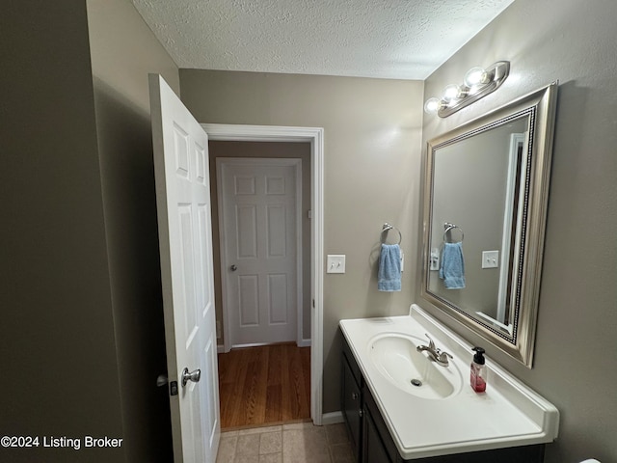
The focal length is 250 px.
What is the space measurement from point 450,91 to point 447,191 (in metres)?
0.49

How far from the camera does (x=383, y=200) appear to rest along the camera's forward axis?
1617 mm

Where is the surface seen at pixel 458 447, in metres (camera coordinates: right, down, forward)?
(0.48, 0.68, 0.79)

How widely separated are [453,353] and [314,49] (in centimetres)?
168

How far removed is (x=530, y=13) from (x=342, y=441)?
2341 mm

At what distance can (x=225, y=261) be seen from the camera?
99.7 inches

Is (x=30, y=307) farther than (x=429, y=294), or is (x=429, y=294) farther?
(x=429, y=294)

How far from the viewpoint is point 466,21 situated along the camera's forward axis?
1.06 meters

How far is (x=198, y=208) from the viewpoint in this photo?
1234 mm

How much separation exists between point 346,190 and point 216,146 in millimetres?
1488

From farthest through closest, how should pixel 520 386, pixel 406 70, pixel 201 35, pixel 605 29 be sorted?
pixel 406 70 → pixel 201 35 → pixel 520 386 → pixel 605 29

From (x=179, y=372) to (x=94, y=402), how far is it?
0.25 m

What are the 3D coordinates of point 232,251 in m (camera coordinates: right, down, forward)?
(-0.78, 0.20, 2.57)

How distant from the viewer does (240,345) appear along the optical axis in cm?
271

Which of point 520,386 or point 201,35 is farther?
point 201,35

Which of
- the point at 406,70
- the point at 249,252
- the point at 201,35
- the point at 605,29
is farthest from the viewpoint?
the point at 249,252

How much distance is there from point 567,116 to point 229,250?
247 centimetres

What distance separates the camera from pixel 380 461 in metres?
1.00

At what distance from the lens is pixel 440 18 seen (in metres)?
1.05

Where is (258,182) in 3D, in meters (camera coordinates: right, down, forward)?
(-0.50, -0.49, 2.52)

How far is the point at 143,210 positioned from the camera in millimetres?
1031

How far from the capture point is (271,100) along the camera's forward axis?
1.50 meters
